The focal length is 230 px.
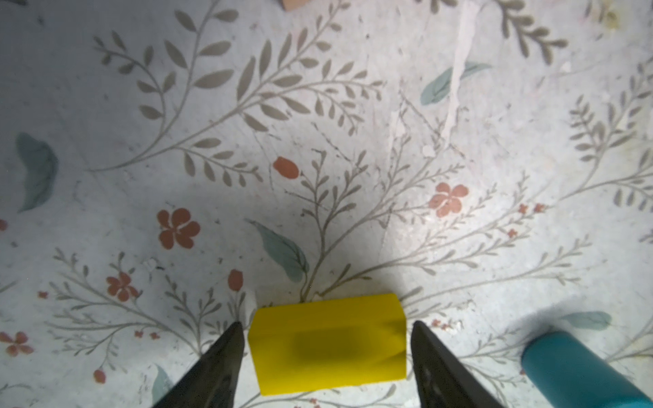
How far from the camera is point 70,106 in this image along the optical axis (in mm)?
75

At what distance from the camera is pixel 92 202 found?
3.32 inches

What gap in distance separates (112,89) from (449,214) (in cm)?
12.5

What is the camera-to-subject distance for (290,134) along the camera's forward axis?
8.0 centimetres

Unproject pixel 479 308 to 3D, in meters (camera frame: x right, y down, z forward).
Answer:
(0.069, 0.044, 0.104)

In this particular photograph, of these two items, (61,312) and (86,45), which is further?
(61,312)

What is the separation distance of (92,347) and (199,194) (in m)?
0.088

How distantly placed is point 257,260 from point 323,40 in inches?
3.06

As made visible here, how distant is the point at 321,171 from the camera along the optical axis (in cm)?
8.4

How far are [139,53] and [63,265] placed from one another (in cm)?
8.4

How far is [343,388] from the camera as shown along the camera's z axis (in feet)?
0.377

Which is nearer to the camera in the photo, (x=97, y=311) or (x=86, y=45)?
(x=86, y=45)

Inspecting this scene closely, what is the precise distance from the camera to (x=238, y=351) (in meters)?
0.089

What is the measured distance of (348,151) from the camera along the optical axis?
0.271 feet

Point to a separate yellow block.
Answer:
(327, 350)

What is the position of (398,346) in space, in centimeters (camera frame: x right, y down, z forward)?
(2.7, 5.1, 8.8)

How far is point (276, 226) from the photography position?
0.090 m
